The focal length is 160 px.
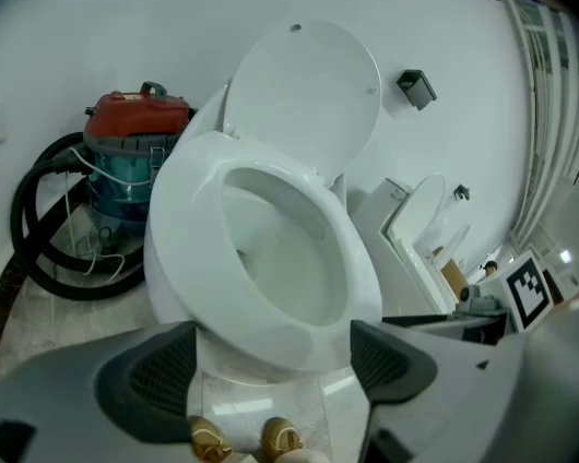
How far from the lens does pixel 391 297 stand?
0.649 meters

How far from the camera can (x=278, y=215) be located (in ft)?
1.415

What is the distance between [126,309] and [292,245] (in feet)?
1.628

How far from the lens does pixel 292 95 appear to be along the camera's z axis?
0.335m

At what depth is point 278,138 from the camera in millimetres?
376

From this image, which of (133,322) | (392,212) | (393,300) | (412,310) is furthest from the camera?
(392,212)

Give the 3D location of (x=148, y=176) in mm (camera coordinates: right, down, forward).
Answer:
(-361, -151, 333)

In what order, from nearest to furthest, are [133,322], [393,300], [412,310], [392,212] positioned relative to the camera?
[133,322] < [412,310] < [393,300] < [392,212]

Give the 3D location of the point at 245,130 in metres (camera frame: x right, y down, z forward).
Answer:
(-0.097, -0.233, 0.340)

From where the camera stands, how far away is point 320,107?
366 mm

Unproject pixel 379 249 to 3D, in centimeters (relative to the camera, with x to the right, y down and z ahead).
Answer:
(42.7, 8.0, 73.5)

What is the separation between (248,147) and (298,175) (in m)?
0.128

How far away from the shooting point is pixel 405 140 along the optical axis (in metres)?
0.788

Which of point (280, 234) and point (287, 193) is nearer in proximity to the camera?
point (287, 193)

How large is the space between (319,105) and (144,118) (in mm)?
426

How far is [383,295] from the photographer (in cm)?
69.0

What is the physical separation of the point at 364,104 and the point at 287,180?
1.036 ft

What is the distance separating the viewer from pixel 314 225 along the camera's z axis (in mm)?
410

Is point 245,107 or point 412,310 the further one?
point 412,310

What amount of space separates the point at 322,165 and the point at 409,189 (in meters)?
0.557

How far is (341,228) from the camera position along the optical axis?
0.328 metres

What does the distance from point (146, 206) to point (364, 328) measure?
0.570 m

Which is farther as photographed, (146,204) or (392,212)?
(392,212)
